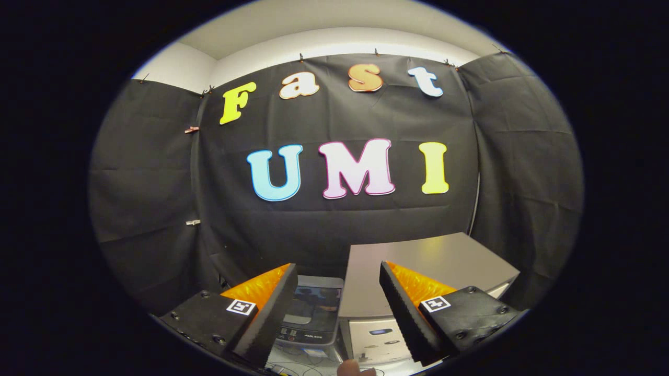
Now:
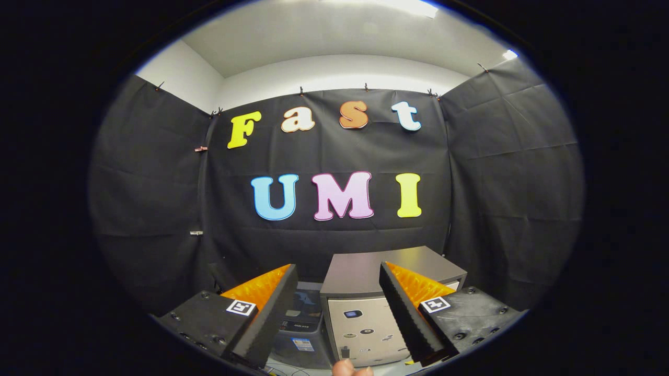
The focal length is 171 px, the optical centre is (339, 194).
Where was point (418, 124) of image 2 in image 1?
[440, 90]
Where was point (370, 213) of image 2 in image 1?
[390, 188]
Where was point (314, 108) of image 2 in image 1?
[318, 72]
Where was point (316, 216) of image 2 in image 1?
[326, 193]
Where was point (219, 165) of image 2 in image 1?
[212, 144]
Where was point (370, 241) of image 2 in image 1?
[391, 223]
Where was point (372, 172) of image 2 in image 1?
[392, 139]
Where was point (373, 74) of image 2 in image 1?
[383, 44]
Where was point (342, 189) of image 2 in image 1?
[356, 159]
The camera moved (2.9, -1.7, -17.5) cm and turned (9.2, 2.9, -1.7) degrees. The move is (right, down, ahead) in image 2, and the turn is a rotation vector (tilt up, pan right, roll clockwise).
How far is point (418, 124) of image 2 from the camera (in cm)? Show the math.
In image 1: (440, 90)
Lens distortion: too large to triangulate
Depth ≈ 103.4 cm
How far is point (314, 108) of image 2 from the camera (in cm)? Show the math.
In image 1: (318, 72)
Lens distortion: too large to triangulate
Depth ≈ 107.6 cm
